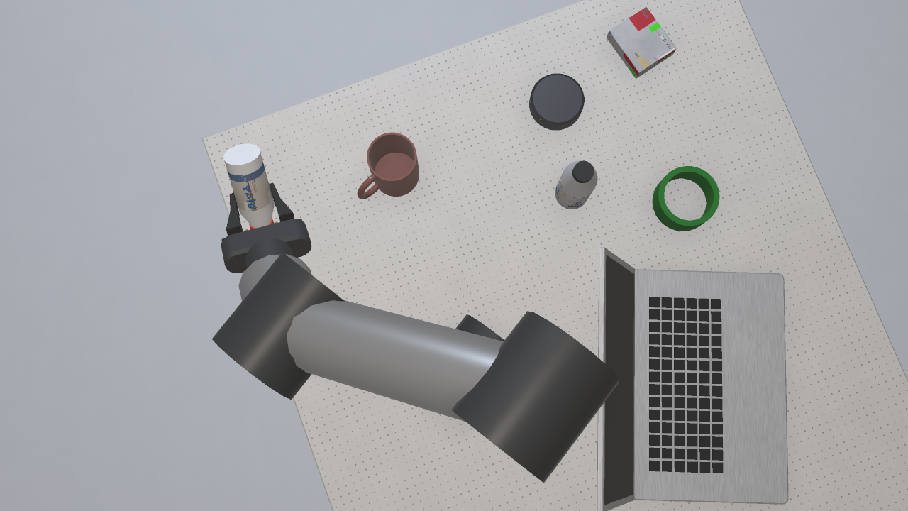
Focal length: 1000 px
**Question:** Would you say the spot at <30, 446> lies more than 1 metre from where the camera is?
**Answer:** Yes

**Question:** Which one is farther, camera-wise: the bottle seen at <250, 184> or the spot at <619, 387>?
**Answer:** spot at <619, 387>

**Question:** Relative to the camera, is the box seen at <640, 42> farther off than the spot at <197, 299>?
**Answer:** No

